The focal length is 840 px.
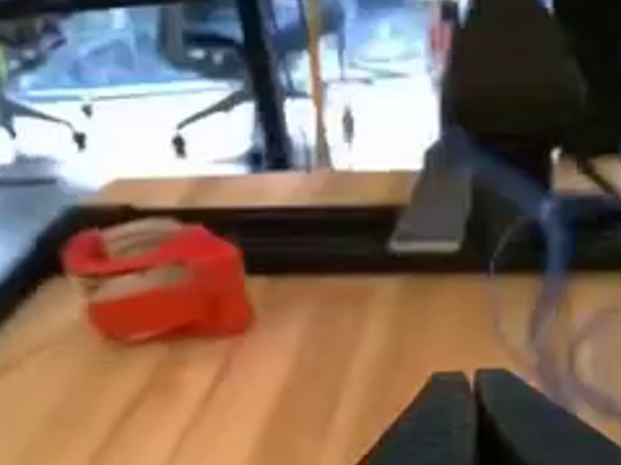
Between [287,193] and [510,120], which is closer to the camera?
[510,120]

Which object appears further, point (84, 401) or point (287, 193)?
point (287, 193)

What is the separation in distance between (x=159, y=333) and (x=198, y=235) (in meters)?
0.071

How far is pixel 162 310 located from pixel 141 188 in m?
0.310

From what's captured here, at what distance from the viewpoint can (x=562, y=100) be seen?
0.507m

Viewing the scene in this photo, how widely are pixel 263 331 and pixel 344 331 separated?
5.6 centimetres

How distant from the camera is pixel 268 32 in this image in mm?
2261

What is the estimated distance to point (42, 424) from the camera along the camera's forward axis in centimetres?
51.8

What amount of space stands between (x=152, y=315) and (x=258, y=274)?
0.122 metres

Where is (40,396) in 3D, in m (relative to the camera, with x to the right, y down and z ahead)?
(-0.171, 0.105, 0.547)

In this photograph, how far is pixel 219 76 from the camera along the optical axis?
3.052 metres

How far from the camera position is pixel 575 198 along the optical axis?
0.627 m

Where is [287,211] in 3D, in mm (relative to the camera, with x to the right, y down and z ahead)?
(-18, -17, 728)

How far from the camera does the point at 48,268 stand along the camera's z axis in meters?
0.693

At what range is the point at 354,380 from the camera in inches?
20.27

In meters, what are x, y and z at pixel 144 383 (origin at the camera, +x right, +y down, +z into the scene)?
(-0.105, 0.097, 0.543)

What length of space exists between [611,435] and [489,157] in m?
0.197

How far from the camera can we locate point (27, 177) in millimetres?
3315

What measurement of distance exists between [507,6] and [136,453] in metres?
0.342

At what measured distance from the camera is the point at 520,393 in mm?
95
